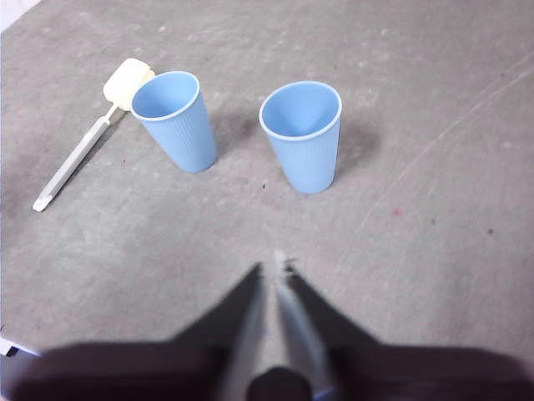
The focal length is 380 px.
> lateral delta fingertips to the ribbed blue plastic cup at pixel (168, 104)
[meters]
0.130 left
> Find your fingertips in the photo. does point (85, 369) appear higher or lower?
lower
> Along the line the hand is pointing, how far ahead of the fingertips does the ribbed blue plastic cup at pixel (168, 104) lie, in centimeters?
36.5
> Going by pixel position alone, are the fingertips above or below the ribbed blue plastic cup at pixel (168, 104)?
below
